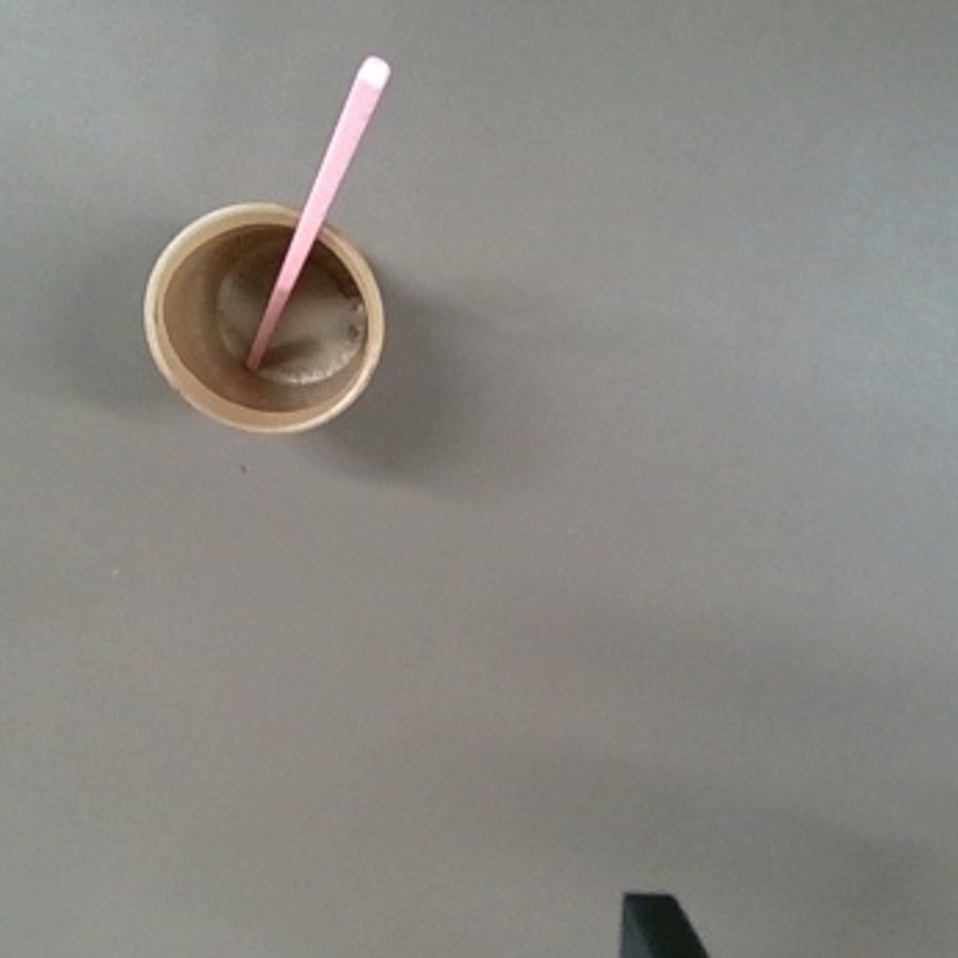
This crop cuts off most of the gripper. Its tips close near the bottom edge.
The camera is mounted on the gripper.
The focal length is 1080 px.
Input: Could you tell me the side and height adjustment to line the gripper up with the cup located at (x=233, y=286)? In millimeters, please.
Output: Left 54 mm, up 130 mm.
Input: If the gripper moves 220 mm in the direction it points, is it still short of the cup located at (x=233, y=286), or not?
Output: Yes.
